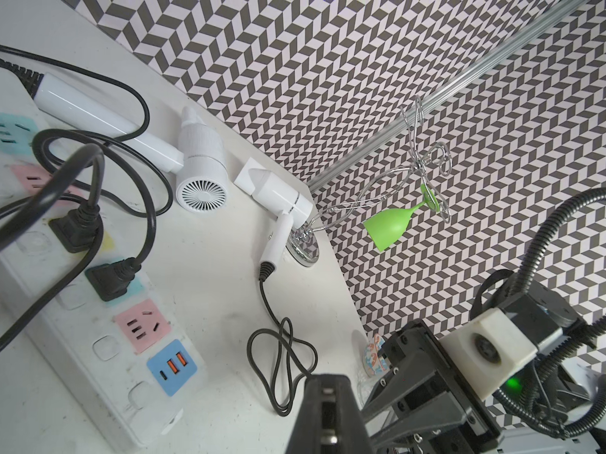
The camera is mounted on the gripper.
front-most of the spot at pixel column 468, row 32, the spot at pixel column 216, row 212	spot at pixel column 216, row 212
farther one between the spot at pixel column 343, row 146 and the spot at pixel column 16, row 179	spot at pixel column 343, row 146
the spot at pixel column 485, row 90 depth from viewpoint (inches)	30.9
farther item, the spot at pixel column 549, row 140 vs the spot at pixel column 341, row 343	spot at pixel column 549, row 140
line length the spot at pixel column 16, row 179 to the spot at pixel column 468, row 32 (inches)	37.7
